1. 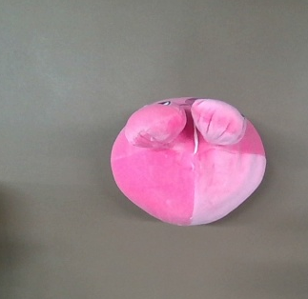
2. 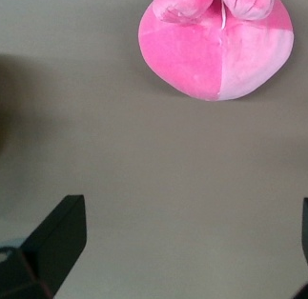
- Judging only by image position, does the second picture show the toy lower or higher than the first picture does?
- higher
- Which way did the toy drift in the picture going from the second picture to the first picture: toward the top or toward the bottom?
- toward the bottom
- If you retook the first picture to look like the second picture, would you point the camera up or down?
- down
